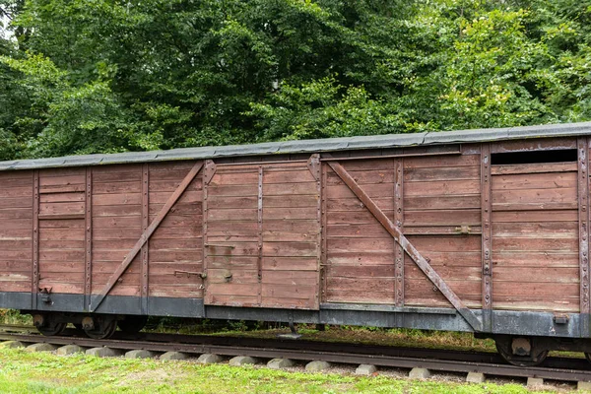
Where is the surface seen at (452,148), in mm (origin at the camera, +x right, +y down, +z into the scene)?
(2000, -621, 6898)

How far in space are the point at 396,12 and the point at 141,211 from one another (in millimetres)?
9881

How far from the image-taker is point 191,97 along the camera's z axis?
14164 mm

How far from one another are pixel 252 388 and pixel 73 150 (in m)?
9.20

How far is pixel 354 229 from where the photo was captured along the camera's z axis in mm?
7273

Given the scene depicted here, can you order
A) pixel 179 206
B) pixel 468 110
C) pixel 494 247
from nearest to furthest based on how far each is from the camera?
pixel 494 247, pixel 179 206, pixel 468 110

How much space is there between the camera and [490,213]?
663 cm

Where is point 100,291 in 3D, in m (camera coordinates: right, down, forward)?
(-3.06, 1.48, 8.52)

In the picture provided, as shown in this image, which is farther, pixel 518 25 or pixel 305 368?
pixel 518 25

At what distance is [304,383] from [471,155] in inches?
137

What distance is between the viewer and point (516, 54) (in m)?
11.5

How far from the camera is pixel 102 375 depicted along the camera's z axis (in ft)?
23.0

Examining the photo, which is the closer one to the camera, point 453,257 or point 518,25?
point 453,257

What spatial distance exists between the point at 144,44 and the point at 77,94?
3110 mm

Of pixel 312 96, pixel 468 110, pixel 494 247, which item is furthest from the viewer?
pixel 312 96

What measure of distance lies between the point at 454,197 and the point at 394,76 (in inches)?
309

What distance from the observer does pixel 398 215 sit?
705 cm

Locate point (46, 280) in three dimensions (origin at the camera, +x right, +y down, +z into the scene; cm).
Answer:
(-410, 137, 893)

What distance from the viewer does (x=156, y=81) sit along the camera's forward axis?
1435cm

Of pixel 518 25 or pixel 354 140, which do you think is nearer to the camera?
pixel 354 140

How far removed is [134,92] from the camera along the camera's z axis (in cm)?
1500

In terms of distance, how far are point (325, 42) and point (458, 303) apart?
9.23 m

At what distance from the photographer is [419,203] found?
6.99 metres
